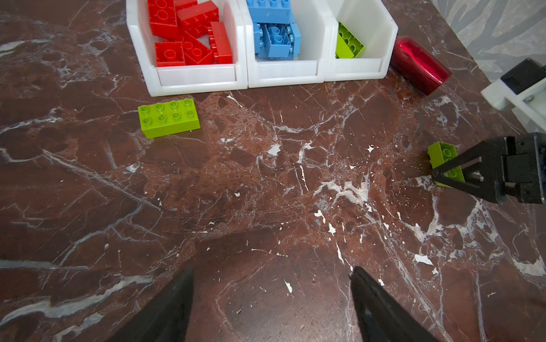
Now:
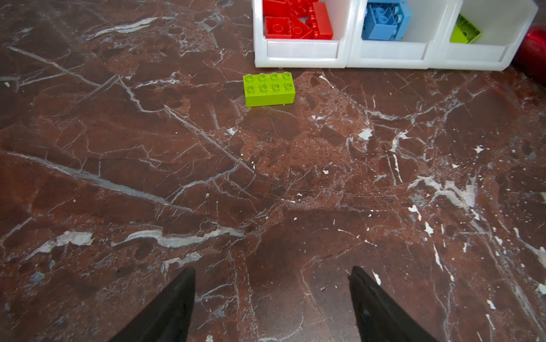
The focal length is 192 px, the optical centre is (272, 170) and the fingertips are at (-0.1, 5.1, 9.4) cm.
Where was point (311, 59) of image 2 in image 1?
[210, 83]
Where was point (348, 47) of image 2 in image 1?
[245, 70]
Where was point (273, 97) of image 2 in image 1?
[175, 127]
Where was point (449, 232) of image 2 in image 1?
[348, 228]
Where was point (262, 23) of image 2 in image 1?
[147, 51]
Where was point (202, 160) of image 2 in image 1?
[98, 207]
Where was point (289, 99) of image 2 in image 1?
[194, 125]
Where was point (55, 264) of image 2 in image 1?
out of view
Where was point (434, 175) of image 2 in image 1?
[335, 179]
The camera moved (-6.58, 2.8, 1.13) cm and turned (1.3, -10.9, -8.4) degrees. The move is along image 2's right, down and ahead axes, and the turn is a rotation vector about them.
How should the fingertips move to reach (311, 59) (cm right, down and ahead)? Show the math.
In image 1: (210, 83)
Lens distortion: small
With the camera's turn undone = (210, 83) rotated by (-1.3, 10.9, 8.4) degrees = (261, 86)
Shift in x = 261 - 311 = -50 px
Pixels from centre = 261 - 272 = -11 px
Depth = (focal length · move right - pixels from centre · move ahead) / shift = (192 · (-6.58) - (-11) · 1.13) / (-50) = (-1263.36 - (-12.43)) / (-50) = -1250.93 / (-50) = 25.0 cm
Right of the camera ≈ 5.1 cm
Down from the camera ≈ -13.5 cm
Offset = (right, down, depth) - fingertips = (5.1, -13.5, 25.0) - (-0.1, 5.1, 9.4) = (5.2, -18.6, 15.6) cm
Between the fingers? no
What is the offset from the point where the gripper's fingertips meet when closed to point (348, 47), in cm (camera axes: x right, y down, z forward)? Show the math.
In image 1: (245, 70)
Lens distortion: small
With the camera's turn undone = (245, 70) rotated by (-1.3, 10.9, 8.4) degrees = (296, 75)
Shift in x = 296 - 348 = -52 px
Pixels from centre = 296 - 272 = 24 px
Depth = (focal length · move right - pixels from centre · move ahead) / shift = (192 · (-6.58) - 24 · 1.13) / (-52) = (-1263.36 - 27.12) / (-52) = -1290.48 / (-52) = 24.8 cm
Right of the camera ≈ 9.9 cm
Down from the camera ≈ -14.8 cm
Offset = (right, down, depth) - fingertips = (9.9, -14.8, 24.8) - (-0.1, 5.1, 9.4) = (10.0, -19.9, 15.4) cm
Between the fingers? no
